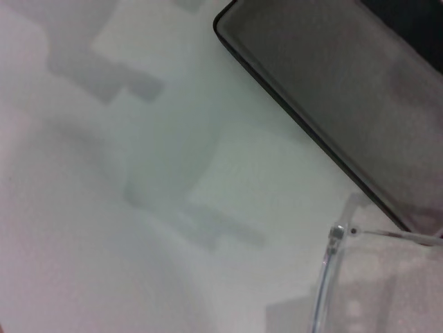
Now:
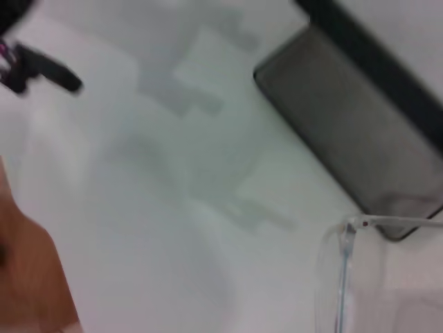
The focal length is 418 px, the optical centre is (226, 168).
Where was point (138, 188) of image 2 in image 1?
[77, 194]
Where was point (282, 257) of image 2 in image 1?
[275, 275]
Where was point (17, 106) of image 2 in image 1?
out of view
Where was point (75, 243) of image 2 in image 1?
[4, 272]
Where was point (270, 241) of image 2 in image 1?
[258, 255]
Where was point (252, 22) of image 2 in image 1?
out of view
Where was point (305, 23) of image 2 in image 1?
out of view
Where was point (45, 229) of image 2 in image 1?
out of view
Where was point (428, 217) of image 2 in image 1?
out of view
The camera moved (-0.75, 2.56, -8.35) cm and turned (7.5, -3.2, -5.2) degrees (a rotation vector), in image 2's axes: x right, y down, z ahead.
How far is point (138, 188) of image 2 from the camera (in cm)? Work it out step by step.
In image 1: (77, 194)
Lens distortion: small
Without the rotation = (77, 194) rotated by (-7.5, 3.2, 5.2) degrees = (97, 236)
Shift in y = 236 - 188 = 48 px
Pixels from centre = 236 - 168 = 68 px
Depth = (focal length · move down - pixels from centre · move ahead) / shift = (418 · 2.56 - 68 · (-8.35)) / 48 = (1070.08 - (-567.8)) / 48 = 1637.88 / 48 = 34.1 cm
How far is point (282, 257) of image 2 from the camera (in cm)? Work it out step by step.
In image 1: (275, 275)
Lens distortion: small
Without the rotation = (275, 275) rotated by (-7.5, 3.2, 5.2) degrees = (289, 342)
Shift in y = 342 - 257 = 85 px
Pixels from centre = 342 - 168 = 174 px
Depth = (focal length · move down - pixels from centre · move ahead) / shift = (418 · 2.56 - 174 · (-8.35)) / 85 = (1070.08 - (-1452.9)) / 85 = 2522.98 / 85 = 29.7 cm
